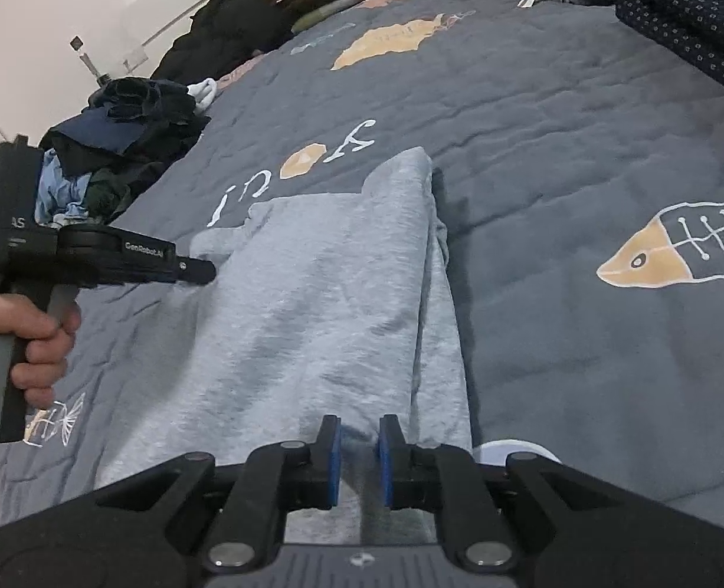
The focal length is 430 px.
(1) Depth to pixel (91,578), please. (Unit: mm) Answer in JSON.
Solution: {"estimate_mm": 43}
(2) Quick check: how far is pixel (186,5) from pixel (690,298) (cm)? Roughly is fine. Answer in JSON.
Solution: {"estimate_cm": 190}
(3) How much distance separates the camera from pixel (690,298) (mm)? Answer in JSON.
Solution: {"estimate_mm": 157}
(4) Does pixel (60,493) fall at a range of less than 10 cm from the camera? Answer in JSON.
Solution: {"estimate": false}
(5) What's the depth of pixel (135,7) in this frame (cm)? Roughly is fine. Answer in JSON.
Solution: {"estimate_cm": 140}
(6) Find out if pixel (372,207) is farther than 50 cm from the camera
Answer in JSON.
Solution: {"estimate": false}
